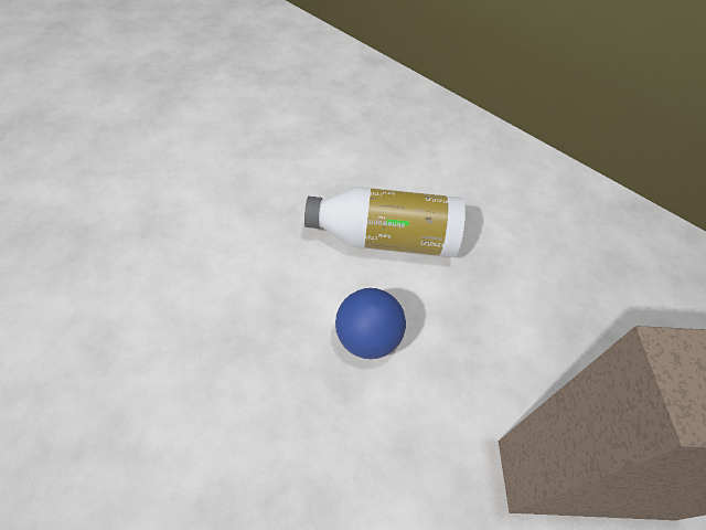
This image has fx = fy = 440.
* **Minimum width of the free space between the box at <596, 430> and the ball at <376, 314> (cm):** 9.9 centimetres
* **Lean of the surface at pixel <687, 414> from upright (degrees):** 90 deg
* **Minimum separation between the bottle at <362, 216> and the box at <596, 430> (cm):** 15.9 centimetres
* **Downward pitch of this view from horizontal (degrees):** 54 deg
